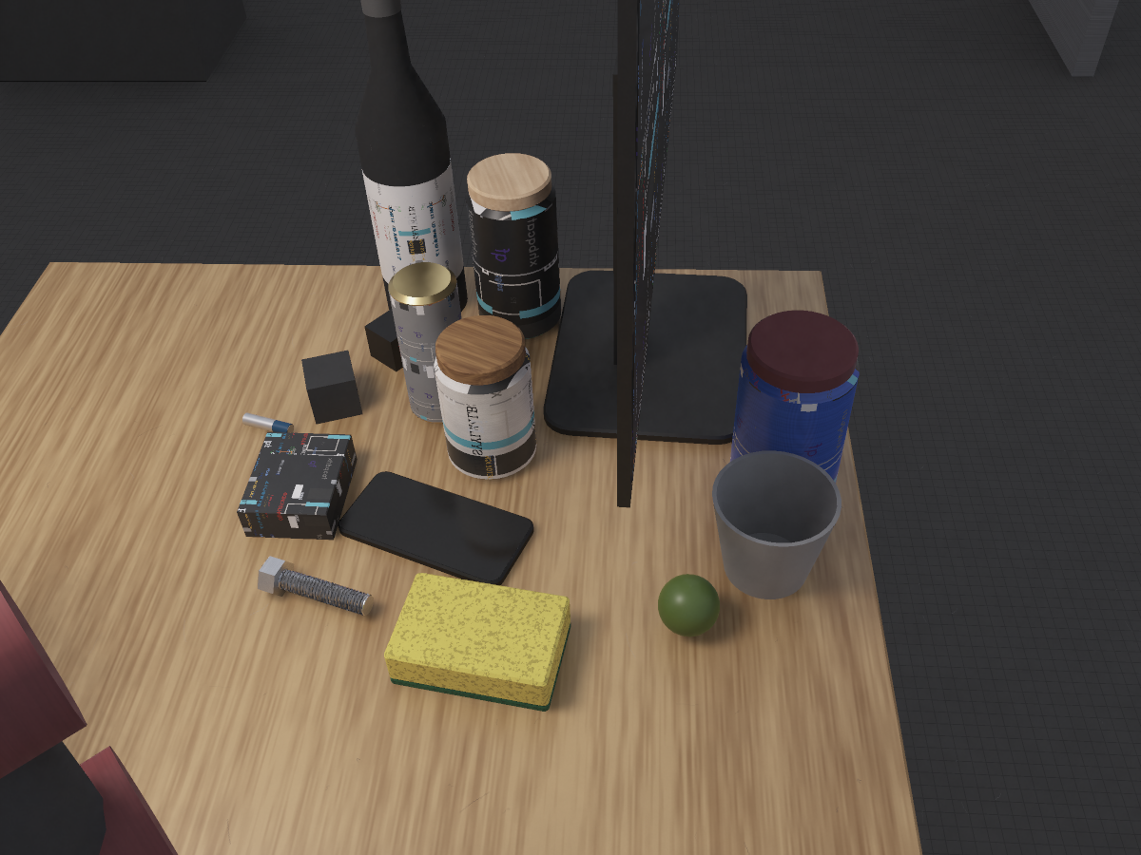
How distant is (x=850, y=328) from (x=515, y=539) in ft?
4.554

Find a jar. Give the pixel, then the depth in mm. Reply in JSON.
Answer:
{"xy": [486, 396], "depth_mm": 788}

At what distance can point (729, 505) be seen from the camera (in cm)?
77.5

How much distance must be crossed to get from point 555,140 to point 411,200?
173.7cm

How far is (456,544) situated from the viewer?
0.801 m

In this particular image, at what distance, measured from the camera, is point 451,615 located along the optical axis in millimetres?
725

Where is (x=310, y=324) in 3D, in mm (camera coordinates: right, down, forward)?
(-244, -97, 1005)

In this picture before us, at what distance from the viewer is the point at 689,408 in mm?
895

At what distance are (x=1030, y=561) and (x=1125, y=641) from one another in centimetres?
17.2

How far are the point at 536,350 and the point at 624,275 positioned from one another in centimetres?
43.9

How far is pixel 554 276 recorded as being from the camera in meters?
0.949

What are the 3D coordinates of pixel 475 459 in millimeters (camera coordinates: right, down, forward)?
(-74, 25, 836)

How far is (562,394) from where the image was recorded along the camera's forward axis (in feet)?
2.991

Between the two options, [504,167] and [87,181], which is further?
[87,181]

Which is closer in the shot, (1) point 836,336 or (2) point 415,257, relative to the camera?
(1) point 836,336

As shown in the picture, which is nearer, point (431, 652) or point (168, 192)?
point (431, 652)

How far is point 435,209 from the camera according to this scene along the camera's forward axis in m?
0.919

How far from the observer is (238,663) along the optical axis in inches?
29.25
